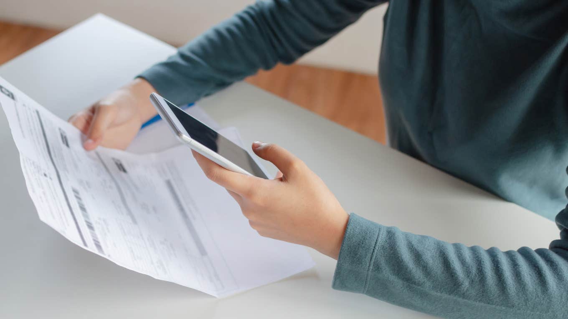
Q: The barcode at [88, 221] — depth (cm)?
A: About 69.3 cm.
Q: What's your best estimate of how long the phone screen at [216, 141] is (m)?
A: I'd guess 0.117 m.
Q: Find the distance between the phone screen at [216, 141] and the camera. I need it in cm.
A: I'd say 70.0 cm.
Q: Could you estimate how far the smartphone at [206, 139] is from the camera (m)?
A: Close to 0.675 m.
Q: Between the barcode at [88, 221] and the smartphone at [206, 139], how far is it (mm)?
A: It comes to 131 mm.
